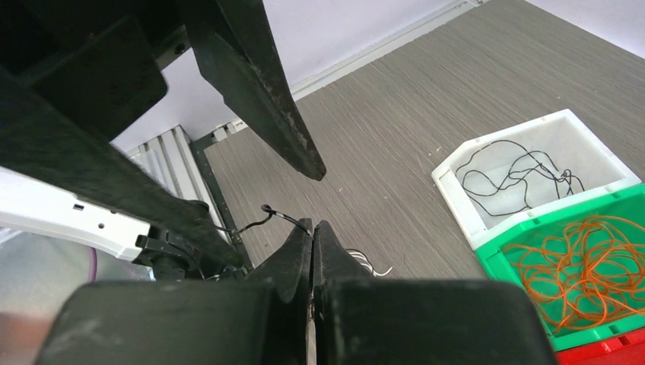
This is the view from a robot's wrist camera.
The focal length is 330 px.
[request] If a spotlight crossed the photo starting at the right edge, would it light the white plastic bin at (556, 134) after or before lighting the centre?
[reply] Before
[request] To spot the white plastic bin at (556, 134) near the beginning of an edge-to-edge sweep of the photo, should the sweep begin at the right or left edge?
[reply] Right
